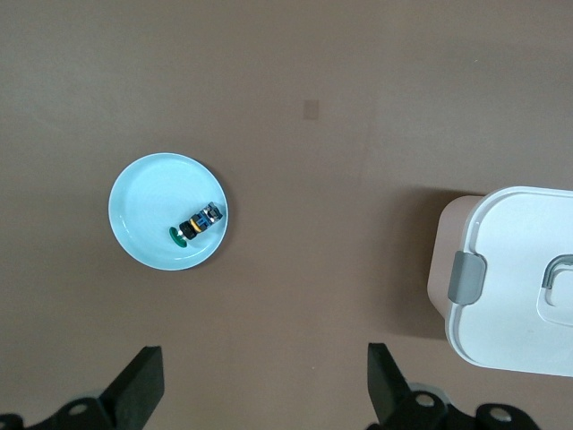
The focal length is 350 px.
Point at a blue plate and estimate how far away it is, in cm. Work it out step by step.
Position in the image: (162, 188)
Edges: (125, 169), (211, 254)
Size in the image = √((211 - 125)² + (254 - 169)²) = 121 px
Actual size ≈ 18.5 cm
Depth = focal length · actual size / size in the image = 350 · 18.5 / 121 = 53.5 cm
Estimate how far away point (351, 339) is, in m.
0.596
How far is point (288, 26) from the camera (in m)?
0.516
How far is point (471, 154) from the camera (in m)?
0.549
